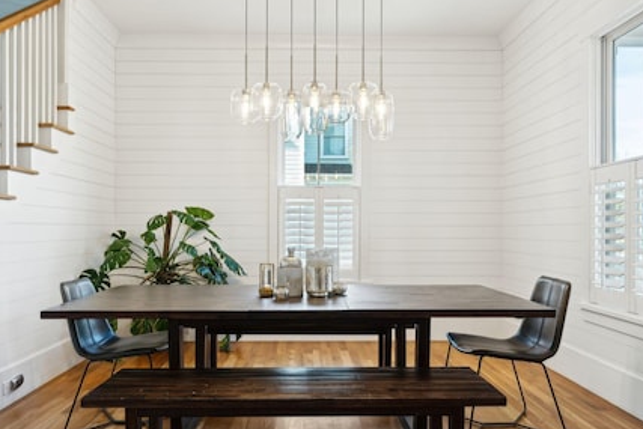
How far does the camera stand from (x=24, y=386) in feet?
12.4

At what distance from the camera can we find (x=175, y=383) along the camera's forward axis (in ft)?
7.81

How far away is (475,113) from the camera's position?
5802mm

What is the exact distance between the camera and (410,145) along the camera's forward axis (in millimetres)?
5781

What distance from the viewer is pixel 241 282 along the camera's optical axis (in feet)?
18.4

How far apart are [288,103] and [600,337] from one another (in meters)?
2.57

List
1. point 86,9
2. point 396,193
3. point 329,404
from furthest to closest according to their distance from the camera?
point 396,193
point 86,9
point 329,404

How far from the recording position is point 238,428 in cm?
319

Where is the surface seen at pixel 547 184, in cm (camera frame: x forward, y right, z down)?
(467, 181, -24)

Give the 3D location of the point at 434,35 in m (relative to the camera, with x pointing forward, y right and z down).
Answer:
(5.74, 1.10, -1.75)

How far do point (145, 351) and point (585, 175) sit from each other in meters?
3.10

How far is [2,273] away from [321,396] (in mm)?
2415

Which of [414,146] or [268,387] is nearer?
[268,387]

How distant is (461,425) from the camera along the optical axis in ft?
7.51

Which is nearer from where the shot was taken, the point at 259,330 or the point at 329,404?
the point at 329,404

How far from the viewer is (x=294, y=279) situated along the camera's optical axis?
116 inches

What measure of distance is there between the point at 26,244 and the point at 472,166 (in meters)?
4.03

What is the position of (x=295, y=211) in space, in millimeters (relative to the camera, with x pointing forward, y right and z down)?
(5689, -252, -27)

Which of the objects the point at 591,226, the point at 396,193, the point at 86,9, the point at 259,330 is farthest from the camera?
the point at 396,193

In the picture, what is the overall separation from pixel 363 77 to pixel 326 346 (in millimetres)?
2595

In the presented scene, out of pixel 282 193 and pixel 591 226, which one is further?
pixel 282 193

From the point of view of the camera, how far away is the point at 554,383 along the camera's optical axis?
13.6 ft

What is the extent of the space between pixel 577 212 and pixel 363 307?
7.51 feet
